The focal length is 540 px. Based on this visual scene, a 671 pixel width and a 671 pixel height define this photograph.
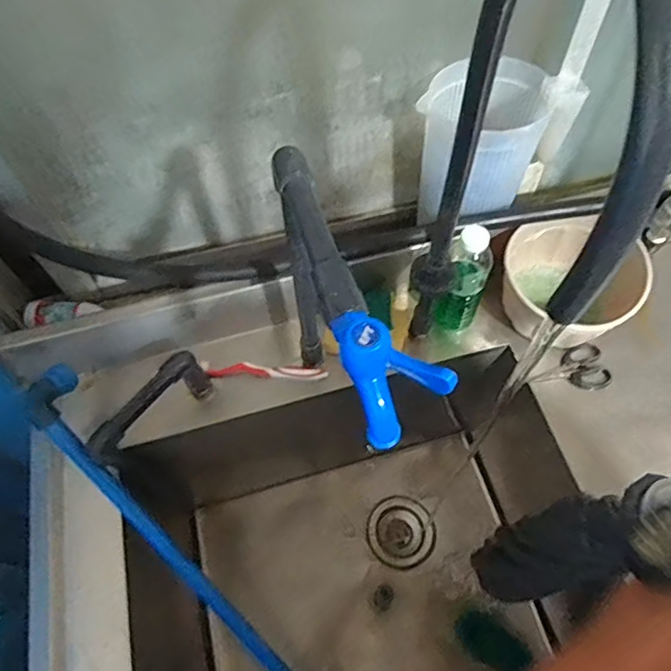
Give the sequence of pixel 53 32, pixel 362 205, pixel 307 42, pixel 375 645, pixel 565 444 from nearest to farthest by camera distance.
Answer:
pixel 53 32
pixel 307 42
pixel 565 444
pixel 362 205
pixel 375 645

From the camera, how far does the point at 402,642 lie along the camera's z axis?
87.0cm

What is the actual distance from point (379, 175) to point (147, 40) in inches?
13.22

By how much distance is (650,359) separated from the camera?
70.0cm

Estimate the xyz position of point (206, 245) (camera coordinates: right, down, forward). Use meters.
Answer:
(-0.185, -0.130, 0.781)

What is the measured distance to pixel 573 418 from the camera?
648 millimetres

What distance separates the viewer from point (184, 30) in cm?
51.8

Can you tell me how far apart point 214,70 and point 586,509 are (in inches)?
21.91

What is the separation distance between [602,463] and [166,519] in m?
0.673

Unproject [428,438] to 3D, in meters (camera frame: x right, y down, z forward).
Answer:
(0.174, 0.192, 1.019)

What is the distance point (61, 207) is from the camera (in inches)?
25.79

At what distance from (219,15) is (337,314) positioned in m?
0.359

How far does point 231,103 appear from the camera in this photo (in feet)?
1.949

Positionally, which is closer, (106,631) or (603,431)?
(106,631)

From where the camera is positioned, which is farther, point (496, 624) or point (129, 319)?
point (496, 624)

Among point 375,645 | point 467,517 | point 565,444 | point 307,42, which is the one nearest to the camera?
point 307,42

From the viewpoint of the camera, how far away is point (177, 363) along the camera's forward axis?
2.068 ft

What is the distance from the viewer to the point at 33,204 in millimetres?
637

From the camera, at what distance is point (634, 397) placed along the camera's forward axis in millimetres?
678

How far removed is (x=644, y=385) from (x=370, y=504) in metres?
0.492

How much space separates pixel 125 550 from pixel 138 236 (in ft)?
1.278

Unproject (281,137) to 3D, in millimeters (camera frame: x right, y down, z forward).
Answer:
(-65, -239, 646)
